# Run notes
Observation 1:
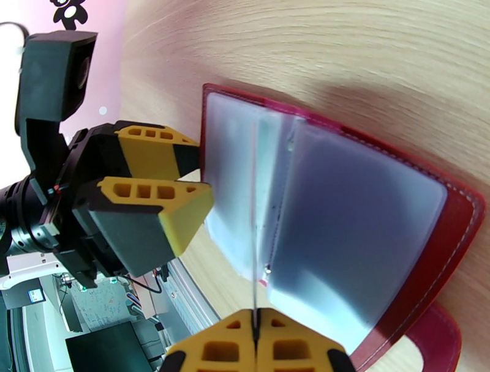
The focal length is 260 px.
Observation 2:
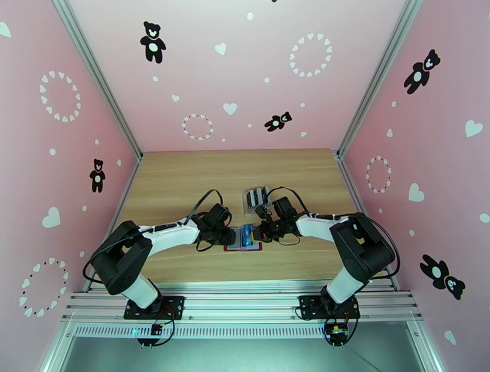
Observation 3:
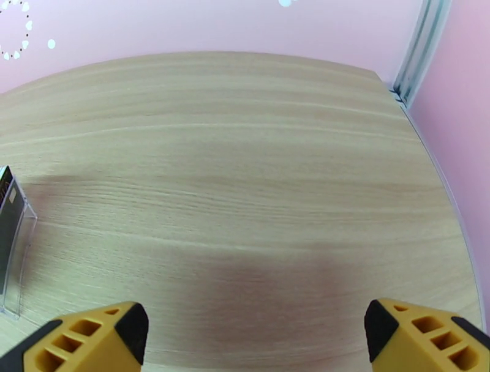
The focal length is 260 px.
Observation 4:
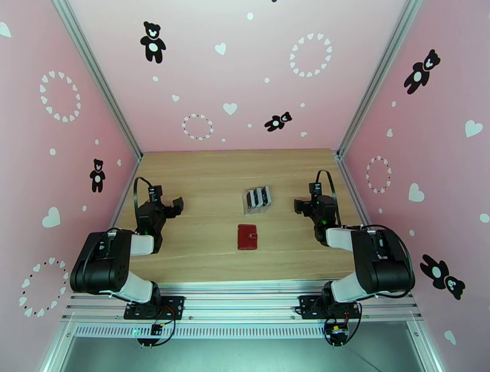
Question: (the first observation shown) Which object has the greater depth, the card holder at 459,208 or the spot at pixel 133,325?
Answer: The spot at pixel 133,325.

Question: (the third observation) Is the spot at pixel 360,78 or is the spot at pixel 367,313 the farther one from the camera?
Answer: The spot at pixel 360,78.

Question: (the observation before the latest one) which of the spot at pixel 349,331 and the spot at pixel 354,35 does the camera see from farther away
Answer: The spot at pixel 354,35.

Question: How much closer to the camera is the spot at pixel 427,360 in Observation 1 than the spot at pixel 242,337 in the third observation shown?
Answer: 7.9 cm.

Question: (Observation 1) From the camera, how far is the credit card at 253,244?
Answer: 13.7 cm.

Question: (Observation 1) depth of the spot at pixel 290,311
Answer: 12.7 cm.

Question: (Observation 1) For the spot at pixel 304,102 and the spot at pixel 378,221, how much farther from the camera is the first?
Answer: 2.3 cm.

